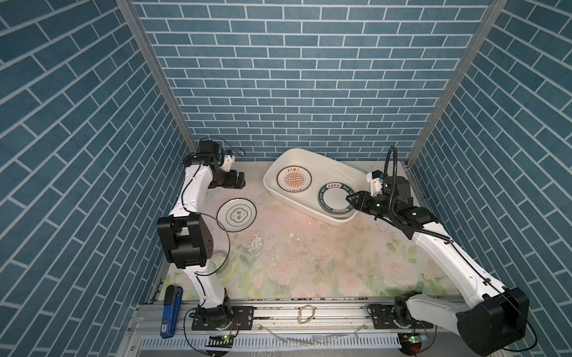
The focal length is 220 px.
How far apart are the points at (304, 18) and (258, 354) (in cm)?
111.0
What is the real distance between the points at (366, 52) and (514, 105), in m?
0.50
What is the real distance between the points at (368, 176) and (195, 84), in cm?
80.0
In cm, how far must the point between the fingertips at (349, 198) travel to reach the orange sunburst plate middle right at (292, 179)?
40.9
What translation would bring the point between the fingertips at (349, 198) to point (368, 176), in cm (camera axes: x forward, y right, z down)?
-5.2, 5.4, -8.1
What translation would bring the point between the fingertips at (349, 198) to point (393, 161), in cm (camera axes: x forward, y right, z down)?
-22.3, 6.4, -11.5
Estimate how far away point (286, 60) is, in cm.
85.1
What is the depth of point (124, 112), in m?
0.72
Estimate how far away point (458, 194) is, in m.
0.90
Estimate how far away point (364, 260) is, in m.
0.89
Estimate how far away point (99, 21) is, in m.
0.62
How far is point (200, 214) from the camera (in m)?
0.50
